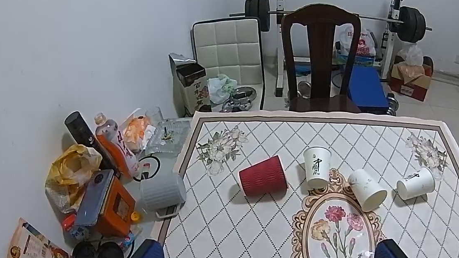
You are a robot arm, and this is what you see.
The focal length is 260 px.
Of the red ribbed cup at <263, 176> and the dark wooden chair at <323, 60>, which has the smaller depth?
the red ribbed cup

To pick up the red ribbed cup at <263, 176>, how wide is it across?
7 centimetres

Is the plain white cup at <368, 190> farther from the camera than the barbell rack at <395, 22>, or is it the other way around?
the barbell rack

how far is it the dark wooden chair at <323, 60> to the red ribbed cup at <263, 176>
94 centimetres

